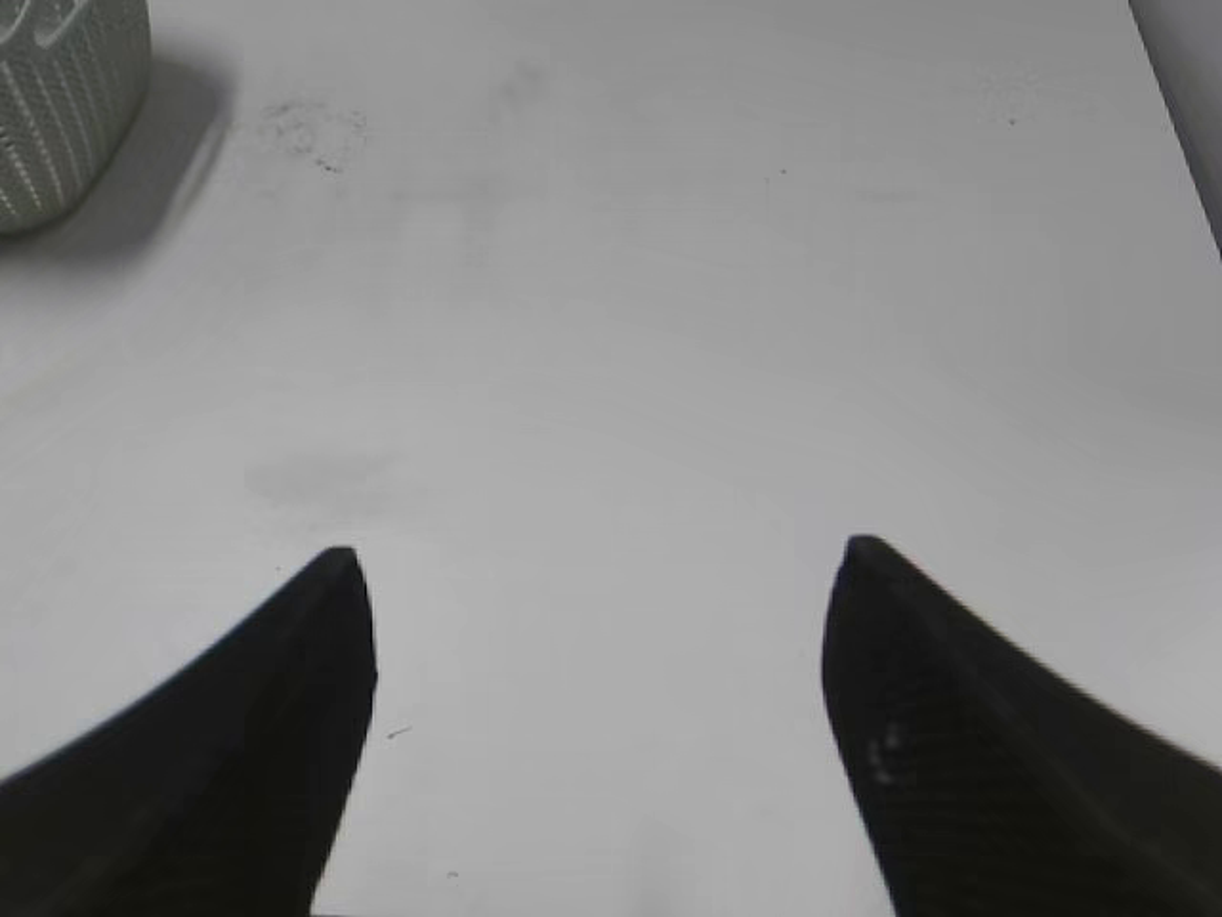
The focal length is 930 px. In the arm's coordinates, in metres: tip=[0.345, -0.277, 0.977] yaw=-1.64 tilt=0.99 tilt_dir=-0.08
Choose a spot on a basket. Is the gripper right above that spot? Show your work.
Basket: at (58, 106)
Where the gripper would land: (588, 852)
Gap right in the picture ~ -0.205 m
Gap up in the picture ~ 0.264 m
Picture right, in the arm's axes = (cos(yaw), sin(yaw)) = (cos(-1.64), sin(-1.64)) = (-0.069, -0.998)
Picture up, in the arm's axes = (-sin(yaw), cos(yaw)) = (0.998, -0.069)
Move = gap right * picture right + gap up * picture up = -0.205 * (-0.069, -0.998) + 0.264 * (0.998, -0.069) = (0.278, 0.186) m
New position = tip + move = (0.345, -0.277) + (0.278, 0.186) = (0.623, -0.091) m
Length of the move = sqrt(0.278**2 + 0.186**2) = 0.334 m
Lined up (within 0.02 m)? 0.334 >= 0.02, so no
